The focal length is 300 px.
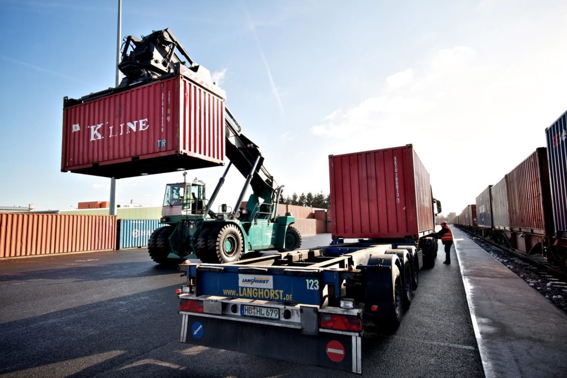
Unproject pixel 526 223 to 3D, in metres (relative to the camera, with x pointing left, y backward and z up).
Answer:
(-9.03, -11.30, -1.27)

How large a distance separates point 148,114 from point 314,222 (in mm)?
37363

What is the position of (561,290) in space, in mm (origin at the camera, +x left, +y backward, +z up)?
(-6250, -6859, -2281)

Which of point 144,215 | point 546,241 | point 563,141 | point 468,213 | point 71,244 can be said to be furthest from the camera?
point 144,215

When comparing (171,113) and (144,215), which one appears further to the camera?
(144,215)

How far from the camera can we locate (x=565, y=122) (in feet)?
23.7

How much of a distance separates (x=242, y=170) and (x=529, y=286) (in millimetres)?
9712

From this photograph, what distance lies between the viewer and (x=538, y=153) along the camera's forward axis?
32.2 ft

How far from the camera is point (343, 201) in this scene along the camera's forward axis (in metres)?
8.98

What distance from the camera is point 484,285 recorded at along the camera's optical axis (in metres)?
7.02

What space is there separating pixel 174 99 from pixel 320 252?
5855 millimetres

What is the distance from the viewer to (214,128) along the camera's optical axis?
9703 mm

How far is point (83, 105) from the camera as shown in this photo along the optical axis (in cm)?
962

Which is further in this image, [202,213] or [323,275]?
[202,213]

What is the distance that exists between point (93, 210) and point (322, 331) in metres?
64.3

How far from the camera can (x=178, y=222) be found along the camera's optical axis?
11273 millimetres

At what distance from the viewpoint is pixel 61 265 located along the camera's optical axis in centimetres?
1248

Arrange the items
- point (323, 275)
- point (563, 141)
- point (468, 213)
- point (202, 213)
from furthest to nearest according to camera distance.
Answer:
point (468, 213) > point (202, 213) > point (563, 141) > point (323, 275)

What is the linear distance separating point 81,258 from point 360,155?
1455cm

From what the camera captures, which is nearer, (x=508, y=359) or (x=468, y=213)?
(x=508, y=359)

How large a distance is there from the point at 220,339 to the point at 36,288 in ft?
23.4

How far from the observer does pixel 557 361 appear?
10.7 ft

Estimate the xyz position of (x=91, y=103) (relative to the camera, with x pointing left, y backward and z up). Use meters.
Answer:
(5.97, -9.46, 2.65)
